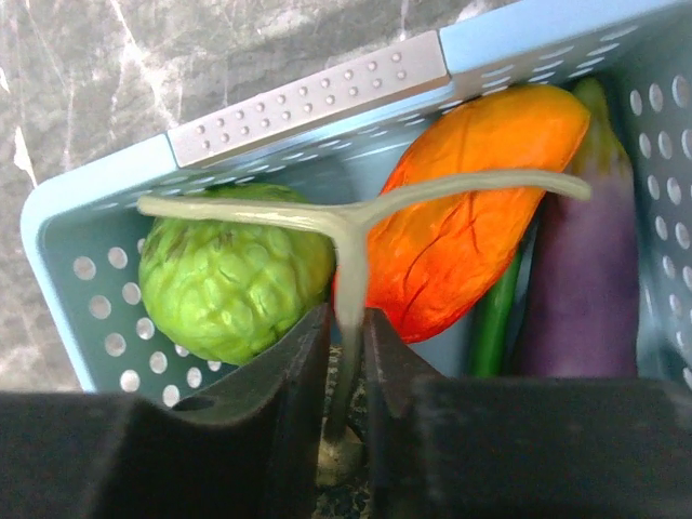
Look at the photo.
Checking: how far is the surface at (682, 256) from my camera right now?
0.15 m.
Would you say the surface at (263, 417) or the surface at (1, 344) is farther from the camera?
The surface at (1, 344).
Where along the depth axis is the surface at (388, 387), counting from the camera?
0.08 m.
